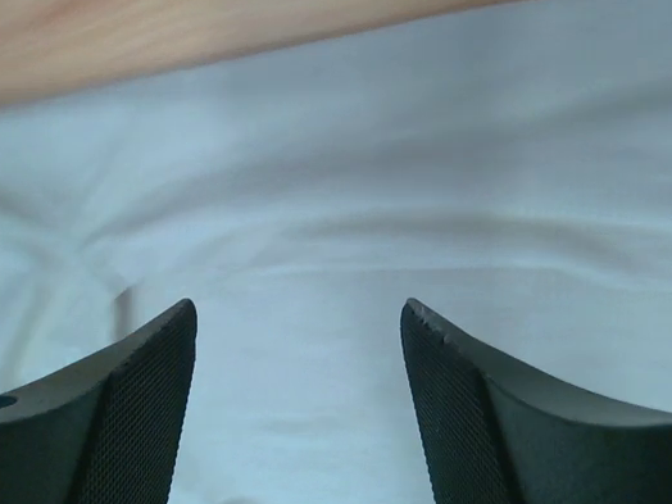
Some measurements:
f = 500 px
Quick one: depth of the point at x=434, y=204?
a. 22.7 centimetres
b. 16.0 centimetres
a
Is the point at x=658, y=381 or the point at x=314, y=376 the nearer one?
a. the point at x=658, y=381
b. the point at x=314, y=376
a
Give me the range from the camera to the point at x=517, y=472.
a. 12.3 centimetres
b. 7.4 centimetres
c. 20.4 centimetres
b
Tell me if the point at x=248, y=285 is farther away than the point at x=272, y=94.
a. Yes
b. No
a
